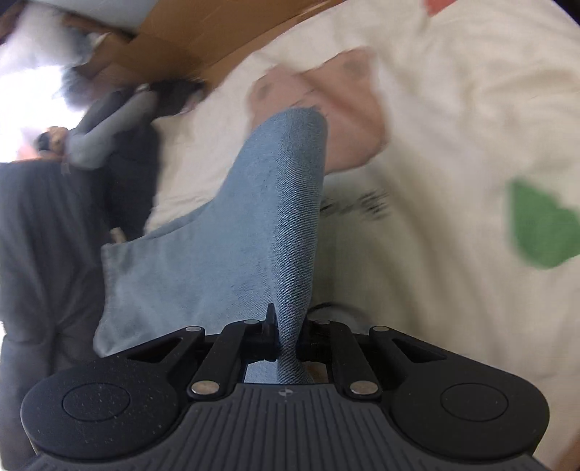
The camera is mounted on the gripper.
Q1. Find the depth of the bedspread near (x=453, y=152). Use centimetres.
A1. 16.7

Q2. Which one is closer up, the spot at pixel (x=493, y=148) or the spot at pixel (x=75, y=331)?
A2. spot at pixel (x=493, y=148)

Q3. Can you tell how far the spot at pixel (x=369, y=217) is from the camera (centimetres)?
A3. 20.9

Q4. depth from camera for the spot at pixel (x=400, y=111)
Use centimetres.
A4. 20.3

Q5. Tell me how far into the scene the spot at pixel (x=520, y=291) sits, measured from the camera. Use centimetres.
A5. 12.3

